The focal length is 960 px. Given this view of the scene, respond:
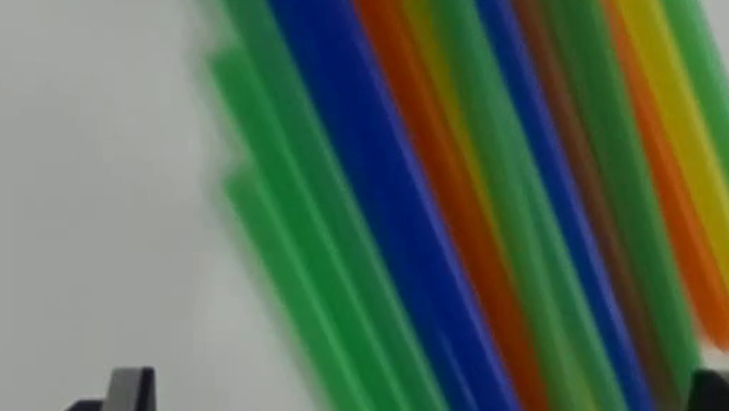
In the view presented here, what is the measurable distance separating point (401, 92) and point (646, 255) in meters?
0.084

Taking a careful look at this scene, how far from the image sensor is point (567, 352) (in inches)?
9.34

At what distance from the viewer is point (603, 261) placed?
237 mm

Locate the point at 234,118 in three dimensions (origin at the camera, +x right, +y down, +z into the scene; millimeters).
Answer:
(-26, -17, 189)

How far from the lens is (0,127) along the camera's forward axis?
6.46 inches

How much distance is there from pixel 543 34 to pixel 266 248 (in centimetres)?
7.5

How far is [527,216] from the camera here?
0.730ft

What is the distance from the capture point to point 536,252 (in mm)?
226

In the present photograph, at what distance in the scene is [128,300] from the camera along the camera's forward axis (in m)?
0.181

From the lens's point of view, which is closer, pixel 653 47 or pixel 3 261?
pixel 3 261

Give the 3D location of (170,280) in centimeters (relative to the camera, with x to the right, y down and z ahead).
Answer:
(-3.8, 1.5, 18.5)

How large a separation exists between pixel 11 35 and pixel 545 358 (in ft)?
0.460

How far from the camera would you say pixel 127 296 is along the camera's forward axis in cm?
18.1

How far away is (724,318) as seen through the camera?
0.894ft

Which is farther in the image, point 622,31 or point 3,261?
point 622,31

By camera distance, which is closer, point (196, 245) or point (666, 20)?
point (196, 245)

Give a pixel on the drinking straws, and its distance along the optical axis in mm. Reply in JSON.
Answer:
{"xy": [484, 203], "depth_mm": 216}

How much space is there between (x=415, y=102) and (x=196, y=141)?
0.046 metres
